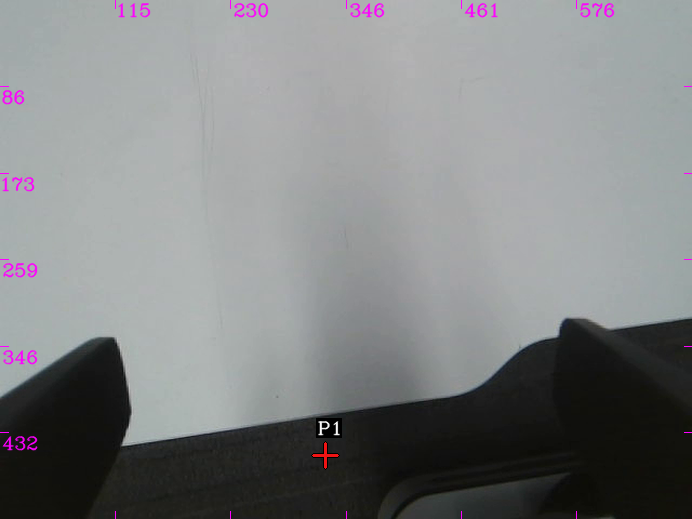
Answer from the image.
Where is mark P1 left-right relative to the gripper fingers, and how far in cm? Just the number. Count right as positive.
-0.8
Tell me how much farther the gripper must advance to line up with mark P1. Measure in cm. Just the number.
14.2
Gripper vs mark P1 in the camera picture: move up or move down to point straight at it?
down
